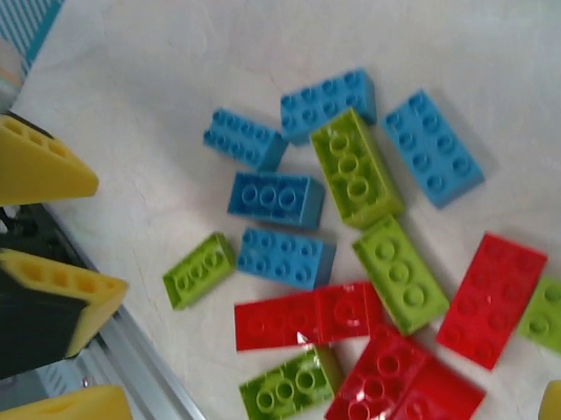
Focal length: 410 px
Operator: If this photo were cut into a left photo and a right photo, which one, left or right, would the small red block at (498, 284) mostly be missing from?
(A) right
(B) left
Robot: B
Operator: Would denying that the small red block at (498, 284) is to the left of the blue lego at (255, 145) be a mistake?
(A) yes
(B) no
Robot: B
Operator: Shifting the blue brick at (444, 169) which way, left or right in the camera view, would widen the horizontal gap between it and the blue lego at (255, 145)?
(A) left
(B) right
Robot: B
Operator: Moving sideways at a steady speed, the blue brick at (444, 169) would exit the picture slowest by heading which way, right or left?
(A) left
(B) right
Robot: A
